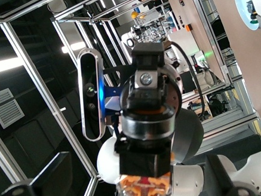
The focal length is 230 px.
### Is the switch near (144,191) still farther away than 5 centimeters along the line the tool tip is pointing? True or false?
True

